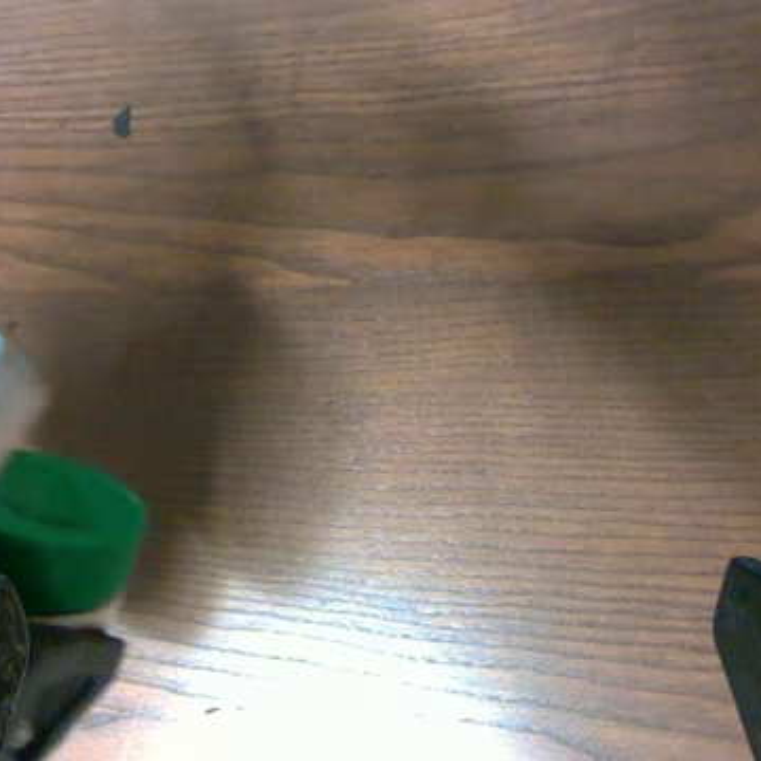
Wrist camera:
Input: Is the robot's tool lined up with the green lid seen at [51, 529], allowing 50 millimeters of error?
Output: no
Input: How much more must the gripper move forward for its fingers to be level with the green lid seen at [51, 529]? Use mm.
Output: around 89 millimeters
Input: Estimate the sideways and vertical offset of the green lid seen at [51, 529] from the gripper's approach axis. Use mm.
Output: left: 89 millimeters; down: 51 millimeters
